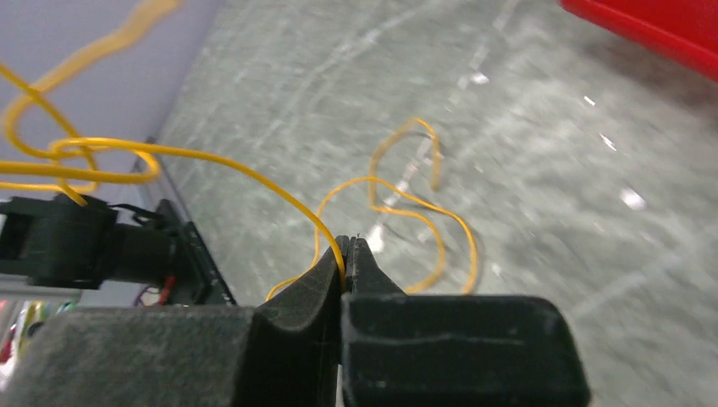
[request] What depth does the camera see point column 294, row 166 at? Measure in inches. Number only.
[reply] 13.1
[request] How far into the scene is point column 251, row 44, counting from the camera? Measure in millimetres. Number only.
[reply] 462
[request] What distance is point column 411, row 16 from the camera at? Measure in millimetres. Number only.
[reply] 284
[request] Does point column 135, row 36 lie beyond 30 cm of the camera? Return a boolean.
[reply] True
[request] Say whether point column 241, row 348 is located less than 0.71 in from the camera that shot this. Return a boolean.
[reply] False
